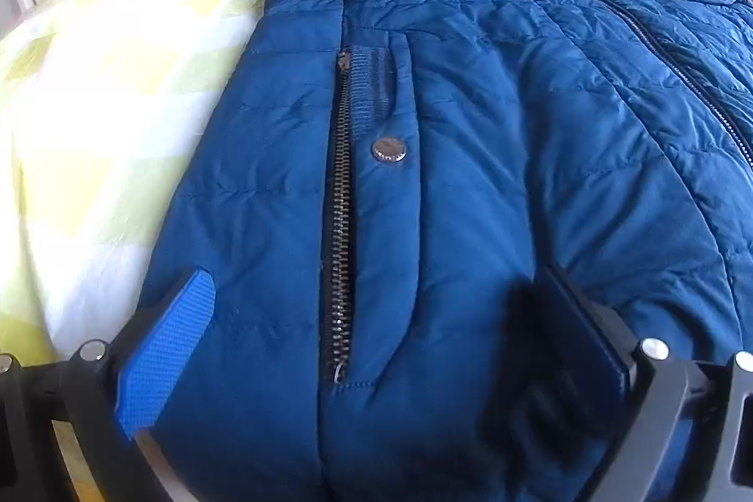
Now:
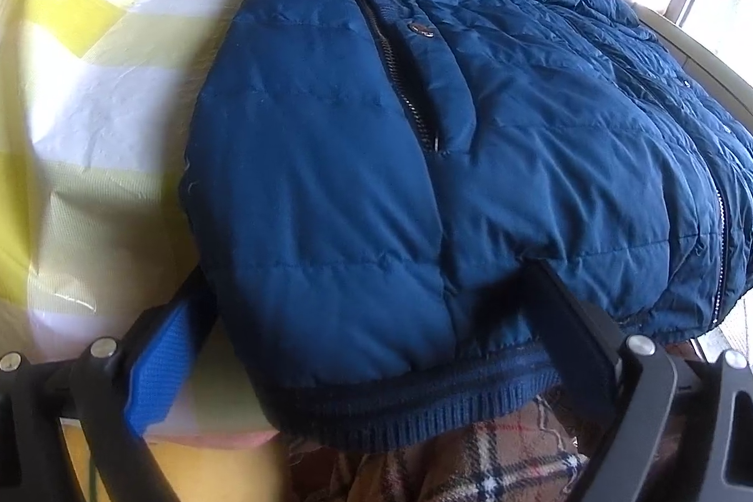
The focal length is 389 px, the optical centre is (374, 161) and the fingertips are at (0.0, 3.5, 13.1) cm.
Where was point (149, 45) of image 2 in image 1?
[128, 212]
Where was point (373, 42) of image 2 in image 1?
[323, 187]
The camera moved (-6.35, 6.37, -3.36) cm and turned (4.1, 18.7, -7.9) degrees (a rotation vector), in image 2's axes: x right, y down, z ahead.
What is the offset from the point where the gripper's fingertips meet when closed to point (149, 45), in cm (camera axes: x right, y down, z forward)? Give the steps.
Same point in image 1: (128, 212)
Lens distortion: too large to triangulate
Depth by eye: about 14.2 cm
Right of the camera: about -9.7 cm
Down from the camera: about -5.0 cm
Offset = (right, down, depth) - fingertips = (-9.7, -5.0, 14.2) - (0.0, 3.5, 13.1) = (-9.7, -8.5, 1.1) cm
Between the fingers? no
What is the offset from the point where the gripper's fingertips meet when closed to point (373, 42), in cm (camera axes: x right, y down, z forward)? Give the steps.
Same point in image 1: (323, 187)
Lens distortion: small
Without the rotation = (323, 187) rotated by (-4.1, -18.7, 7.9) degrees = (177, 202)
Disparity in x = 177 - 373 = -196 px
Pixels from centre = 177 - 374 = -197 px
Depth = (focal length * move right - pixels from centre * move ahead) / disparity = (389 * (-6.35) - (-197) * (-3.36)) / (-196) = (-2470.15 - 661.92) / (-196) = -3132.07 / (-196) = 16.0 cm
Right of the camera: about 0.0 cm
Down from the camera: about -5.1 cm
Offset = (right, down, depth) - fingertips = (0.0, -5.1, 16.0) - (0.0, 3.5, 13.1) = (0.0, -8.6, 2.9) cm
Between the fingers? no
